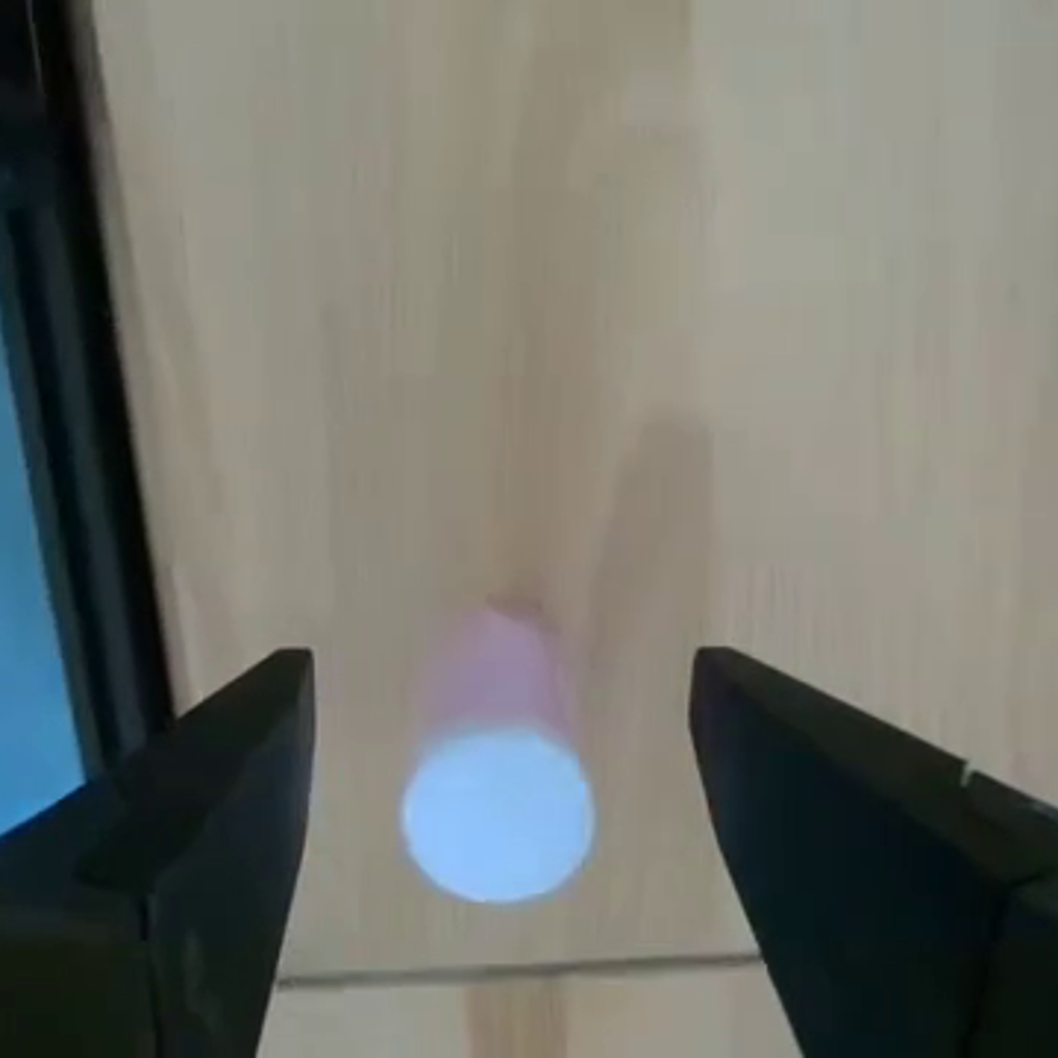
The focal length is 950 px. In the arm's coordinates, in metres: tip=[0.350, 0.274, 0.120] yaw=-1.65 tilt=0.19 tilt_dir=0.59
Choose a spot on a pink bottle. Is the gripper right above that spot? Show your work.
Pink bottle: pixel (498, 771)
Going straight down, the gripper lands at: (535, 536)
Error right in the image ~ -0.003 m
Error up in the image ~ -0.019 m
Image right, in the arm's axes = (cos(yaw), sin(yaw)) = (cos(-1.65), sin(-1.65)) = (-0.079, -0.997)
Image up, in the arm's axes = (-sin(yaw), cos(yaw)) = (0.997, -0.079)
Move = error right * image right + error up * image up = -0.003 * (-0.079, -0.997) + (-0.019) * (0.997, -0.079) = (-0.019, 0.004) m
New position = tip + move = (0.350, 0.274) + (-0.019, 0.004) = (0.331, 0.278) m
Distance to move = sqrt((-0.019)**2 + 0.004**2) = 0.019 m
Lined up (within 0.02 m)? 0.019 < 0.02, so yes
